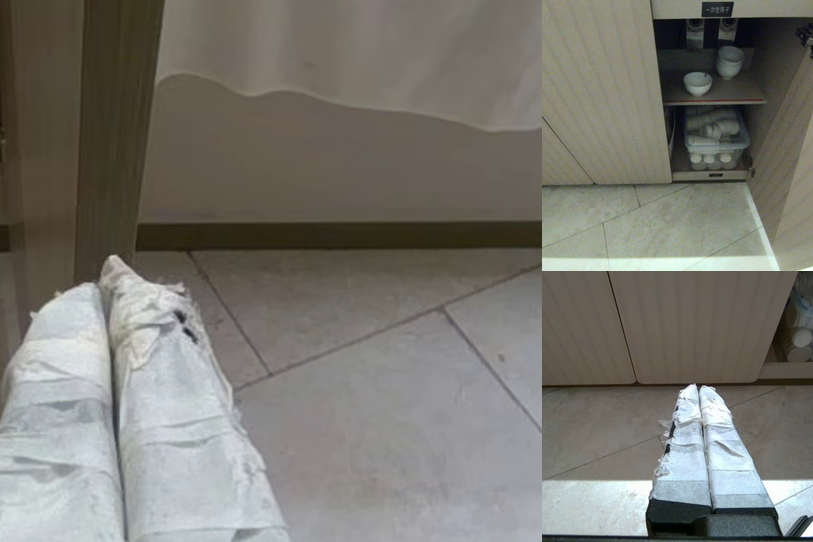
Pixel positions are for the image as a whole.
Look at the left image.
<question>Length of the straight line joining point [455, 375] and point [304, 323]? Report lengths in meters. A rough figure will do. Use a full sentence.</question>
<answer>The actual distance between point [455, 375] and point [304, 323] is close to 0.14 meters.</answer>
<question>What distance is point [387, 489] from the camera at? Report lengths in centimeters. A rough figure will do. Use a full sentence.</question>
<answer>Along the camera's viewing axis, point [387, 489] is 81 centimeters out.</answer>
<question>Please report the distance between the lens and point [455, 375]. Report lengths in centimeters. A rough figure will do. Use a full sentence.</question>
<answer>Point [455, 375] sits 90 centimeters from the camera.</answer>
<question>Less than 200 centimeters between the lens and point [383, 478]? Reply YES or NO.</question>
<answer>YES</answer>
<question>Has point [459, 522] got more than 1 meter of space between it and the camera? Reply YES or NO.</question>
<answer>NO</answer>
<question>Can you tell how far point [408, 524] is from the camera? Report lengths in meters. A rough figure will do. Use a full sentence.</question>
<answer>Along the camera's viewing axis, point [408, 524] is 0.80 meters out.</answer>
